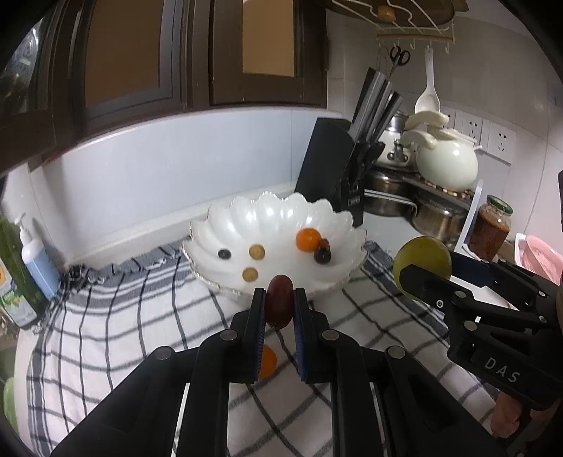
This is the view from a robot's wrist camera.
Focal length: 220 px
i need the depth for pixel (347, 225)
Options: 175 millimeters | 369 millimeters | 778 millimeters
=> 369 millimeters
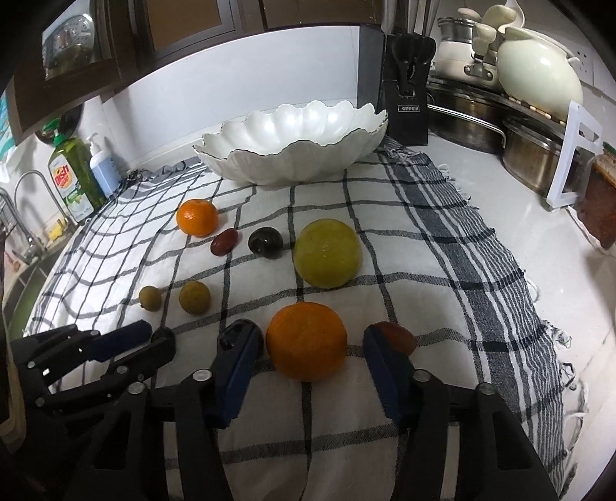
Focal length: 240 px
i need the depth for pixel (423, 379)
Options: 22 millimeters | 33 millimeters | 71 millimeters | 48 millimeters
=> 71 millimeters
